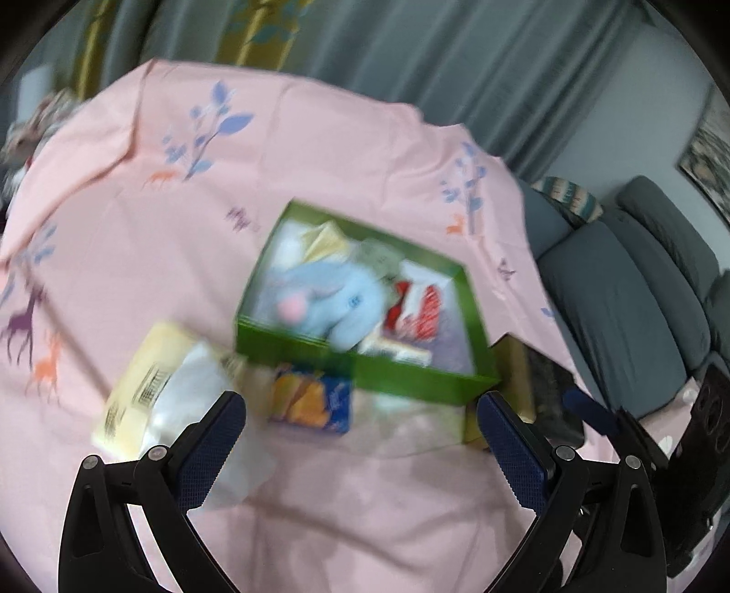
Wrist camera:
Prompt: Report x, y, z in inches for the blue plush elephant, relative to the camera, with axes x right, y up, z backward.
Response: (-0.8, 0.3, -8.9)

